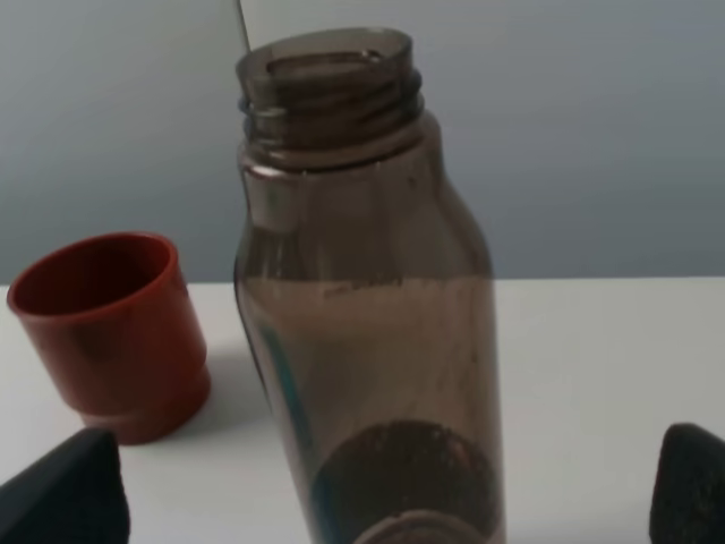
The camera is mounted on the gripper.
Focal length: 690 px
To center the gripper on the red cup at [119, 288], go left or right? left
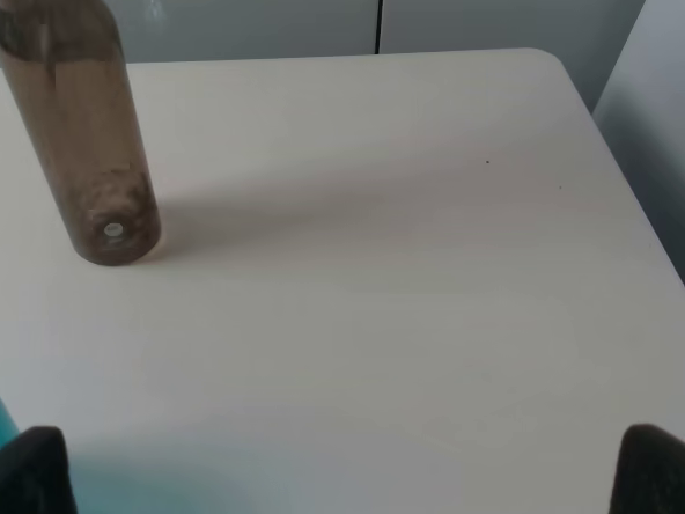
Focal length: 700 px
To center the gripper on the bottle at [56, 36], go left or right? left
